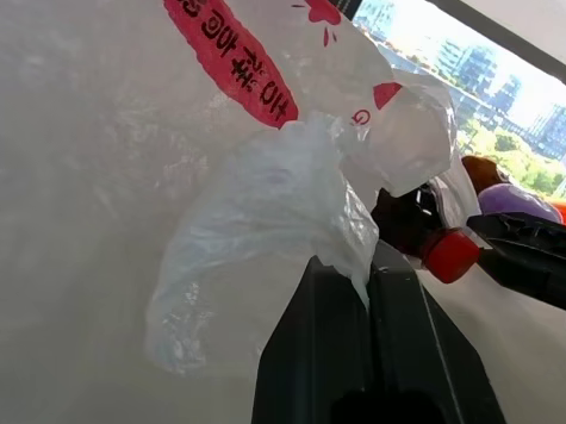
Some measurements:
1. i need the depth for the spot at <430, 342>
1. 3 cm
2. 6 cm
2.
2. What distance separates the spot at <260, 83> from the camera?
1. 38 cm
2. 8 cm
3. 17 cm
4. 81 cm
3.
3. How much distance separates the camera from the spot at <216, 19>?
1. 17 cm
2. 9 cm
1.
